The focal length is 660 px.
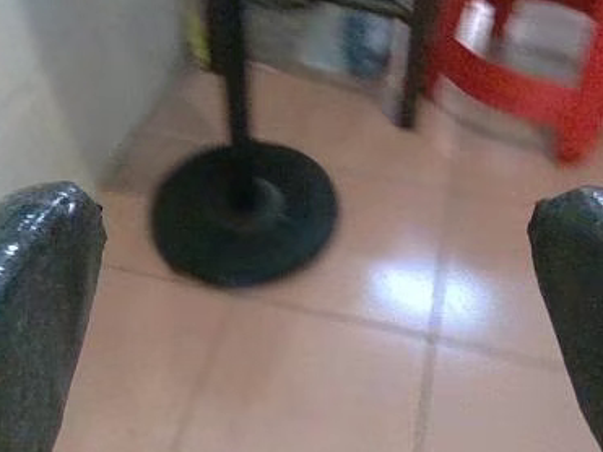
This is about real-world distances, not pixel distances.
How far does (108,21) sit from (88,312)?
0.918 m

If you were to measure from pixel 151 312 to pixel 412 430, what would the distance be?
1.209ft

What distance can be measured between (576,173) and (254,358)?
59.0 centimetres

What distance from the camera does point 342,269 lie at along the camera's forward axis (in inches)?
36.90

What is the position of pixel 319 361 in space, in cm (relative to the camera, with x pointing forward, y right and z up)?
(85.9, 2.4, -17.3)

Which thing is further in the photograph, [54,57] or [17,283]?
[54,57]

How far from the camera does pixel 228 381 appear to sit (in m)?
0.846

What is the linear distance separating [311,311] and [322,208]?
6.33 inches

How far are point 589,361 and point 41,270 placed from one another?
0.232 ft

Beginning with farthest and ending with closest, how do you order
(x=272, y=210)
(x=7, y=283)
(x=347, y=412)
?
(x=272, y=210)
(x=347, y=412)
(x=7, y=283)

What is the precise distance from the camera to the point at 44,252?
3.13 inches

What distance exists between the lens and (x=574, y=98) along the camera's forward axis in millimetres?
962

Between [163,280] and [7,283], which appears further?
[163,280]

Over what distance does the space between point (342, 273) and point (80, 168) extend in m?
0.407

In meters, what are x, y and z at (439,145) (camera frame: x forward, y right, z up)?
(1.089, 0.231, 0.134)

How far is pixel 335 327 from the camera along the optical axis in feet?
2.900

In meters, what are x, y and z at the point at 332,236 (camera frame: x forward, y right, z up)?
(0.967, 0.046, -0.014)

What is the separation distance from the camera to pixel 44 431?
84 mm

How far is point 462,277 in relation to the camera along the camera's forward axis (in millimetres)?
928

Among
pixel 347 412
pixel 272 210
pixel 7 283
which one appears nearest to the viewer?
pixel 7 283

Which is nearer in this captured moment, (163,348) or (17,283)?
(17,283)

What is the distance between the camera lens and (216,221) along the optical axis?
3.151ft

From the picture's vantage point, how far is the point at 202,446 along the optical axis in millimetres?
807
